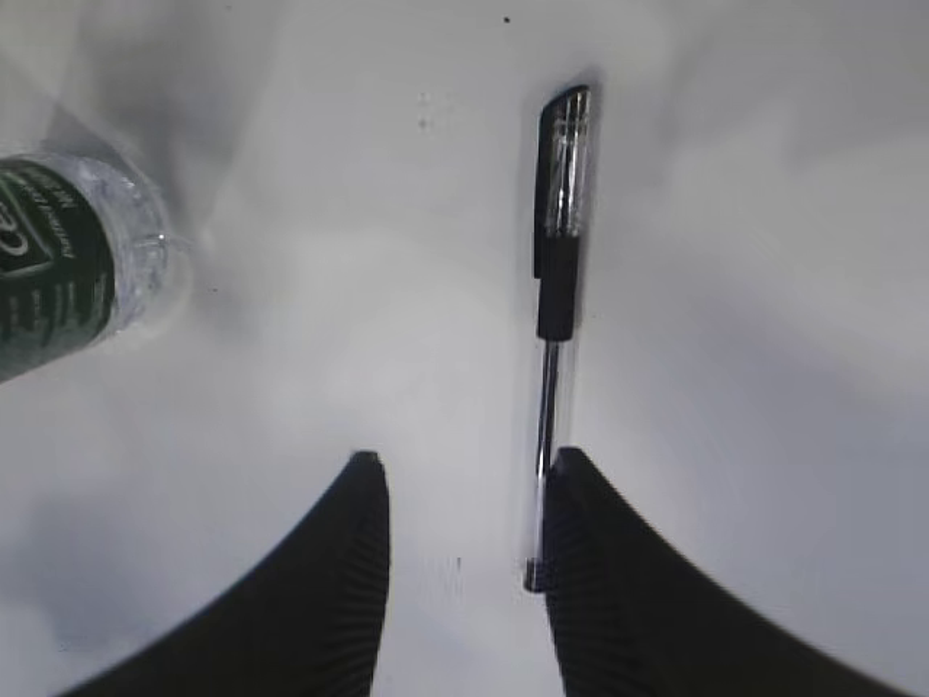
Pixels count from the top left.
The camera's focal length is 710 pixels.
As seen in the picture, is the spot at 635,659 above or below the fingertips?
below
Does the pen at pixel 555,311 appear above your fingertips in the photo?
yes
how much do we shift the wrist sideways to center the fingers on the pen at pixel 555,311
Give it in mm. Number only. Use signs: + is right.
28
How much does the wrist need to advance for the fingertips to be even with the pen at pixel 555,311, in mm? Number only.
82
